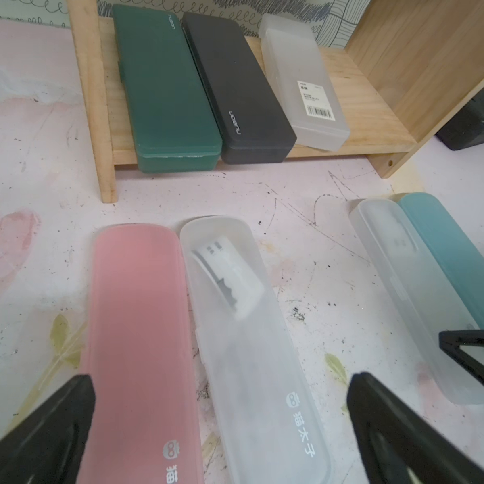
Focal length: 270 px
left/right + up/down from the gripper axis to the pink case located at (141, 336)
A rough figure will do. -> Aligning the claw with the pink case located at (141, 336) in the tool frame takes 6 cm left and 7 cm down.
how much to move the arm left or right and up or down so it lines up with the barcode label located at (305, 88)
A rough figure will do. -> The move is 9 cm right and 9 cm up.
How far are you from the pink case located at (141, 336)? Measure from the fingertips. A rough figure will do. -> 13 cm away.
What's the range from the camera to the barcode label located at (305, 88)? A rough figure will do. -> It's 29 cm away.
